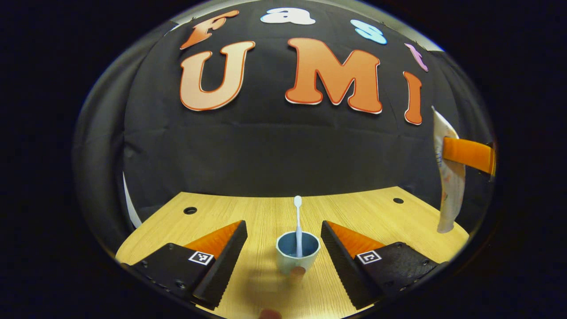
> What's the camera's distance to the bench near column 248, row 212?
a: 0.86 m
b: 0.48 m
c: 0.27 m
b: 0.48 m
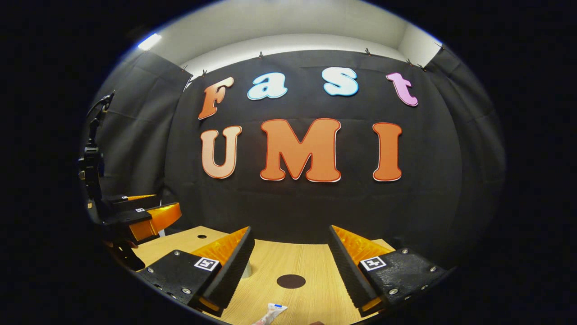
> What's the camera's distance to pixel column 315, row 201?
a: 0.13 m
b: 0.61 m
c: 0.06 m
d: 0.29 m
b: 0.61 m
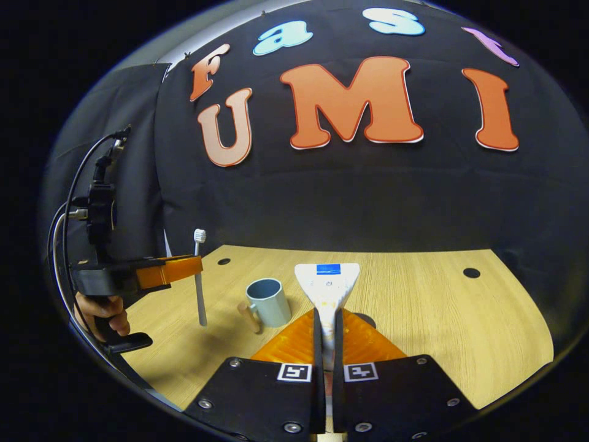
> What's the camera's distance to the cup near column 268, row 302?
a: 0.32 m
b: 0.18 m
a: 0.32 m
